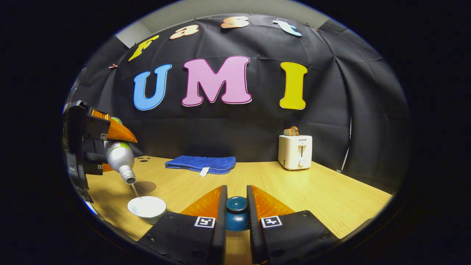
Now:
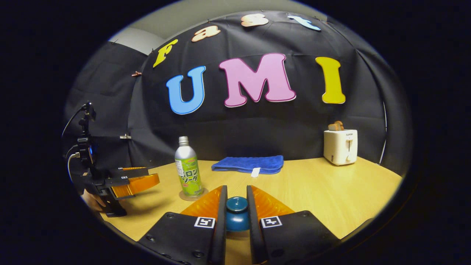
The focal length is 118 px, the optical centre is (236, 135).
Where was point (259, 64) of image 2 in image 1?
[222, 66]
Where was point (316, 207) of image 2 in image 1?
hidden
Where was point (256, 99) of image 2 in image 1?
[212, 100]
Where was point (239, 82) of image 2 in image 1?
[198, 82]
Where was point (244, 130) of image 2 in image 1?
[198, 130]
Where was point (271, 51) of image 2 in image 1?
[238, 53]
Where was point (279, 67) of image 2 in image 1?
[240, 70]
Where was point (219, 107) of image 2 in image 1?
[178, 105]
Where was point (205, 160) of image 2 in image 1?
[159, 157]
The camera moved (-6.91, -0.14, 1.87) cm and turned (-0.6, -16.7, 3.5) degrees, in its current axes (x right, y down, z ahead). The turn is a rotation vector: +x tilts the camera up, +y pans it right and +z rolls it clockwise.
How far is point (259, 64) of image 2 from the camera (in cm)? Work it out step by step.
Same point in image 1: (222, 66)
Lens distortion: too large to triangulate
Estimated depth ≈ 50.2 cm
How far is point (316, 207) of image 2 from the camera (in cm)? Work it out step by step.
Same point in image 1: hidden, so can't triangulate
Estimated depth ≈ 17.4 cm
